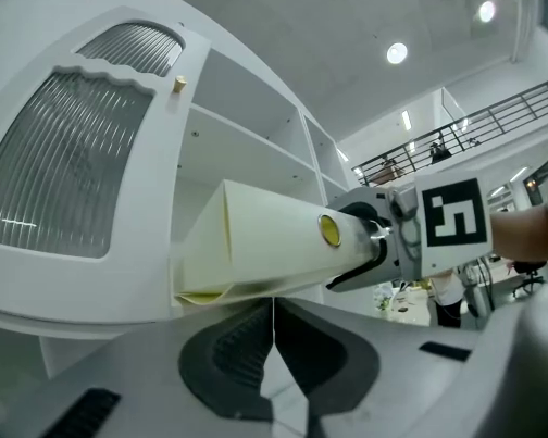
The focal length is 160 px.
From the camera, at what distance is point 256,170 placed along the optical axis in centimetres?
45.7

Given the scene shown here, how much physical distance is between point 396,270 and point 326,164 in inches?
29.17

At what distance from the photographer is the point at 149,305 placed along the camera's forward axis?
0.124 m

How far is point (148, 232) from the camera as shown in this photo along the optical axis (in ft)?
0.471

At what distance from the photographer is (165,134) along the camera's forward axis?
180 millimetres

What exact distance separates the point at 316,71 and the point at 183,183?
4.291m

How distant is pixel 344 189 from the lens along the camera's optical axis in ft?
2.144

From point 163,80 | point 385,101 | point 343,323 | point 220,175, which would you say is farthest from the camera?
point 385,101

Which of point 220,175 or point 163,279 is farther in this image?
point 220,175

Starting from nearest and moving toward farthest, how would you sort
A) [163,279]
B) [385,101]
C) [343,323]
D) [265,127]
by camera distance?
[343,323] → [163,279] → [265,127] → [385,101]

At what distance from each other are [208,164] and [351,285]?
0.412 metres

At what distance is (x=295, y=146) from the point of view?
0.577 m

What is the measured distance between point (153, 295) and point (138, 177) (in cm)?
12.6

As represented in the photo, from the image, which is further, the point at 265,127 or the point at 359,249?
the point at 265,127

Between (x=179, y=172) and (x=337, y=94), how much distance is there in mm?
4659

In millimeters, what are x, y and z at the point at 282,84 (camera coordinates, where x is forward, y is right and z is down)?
(1341, 85, -1337)

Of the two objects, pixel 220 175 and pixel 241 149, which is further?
pixel 220 175

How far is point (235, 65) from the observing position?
395 millimetres

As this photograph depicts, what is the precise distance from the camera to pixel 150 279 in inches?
5.21

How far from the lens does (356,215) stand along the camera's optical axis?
210mm

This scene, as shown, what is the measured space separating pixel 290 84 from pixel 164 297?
453.7 centimetres

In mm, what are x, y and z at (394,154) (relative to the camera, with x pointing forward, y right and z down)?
(3900, 3445, -1817)

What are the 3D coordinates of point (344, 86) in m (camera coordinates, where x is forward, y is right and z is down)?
(3.193, 1.750, -3.275)
